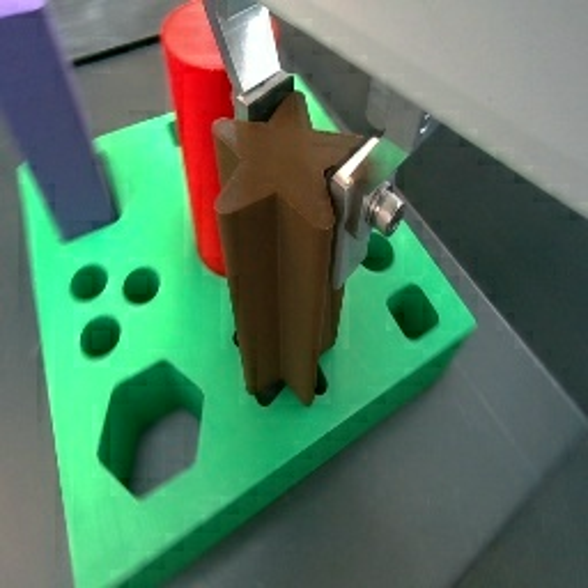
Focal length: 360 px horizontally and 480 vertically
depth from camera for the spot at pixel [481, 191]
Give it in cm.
I'd estimate 27.1 centimetres.
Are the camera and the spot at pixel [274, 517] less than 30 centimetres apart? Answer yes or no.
Yes.
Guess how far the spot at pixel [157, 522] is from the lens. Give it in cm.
Estimated at 15.9 centimetres.
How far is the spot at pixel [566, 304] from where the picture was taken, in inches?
Approximately 9.5 inches.
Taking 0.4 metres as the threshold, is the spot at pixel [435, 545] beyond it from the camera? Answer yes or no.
No.
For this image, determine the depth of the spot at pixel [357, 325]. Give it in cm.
Estimated at 21.1 centimetres.
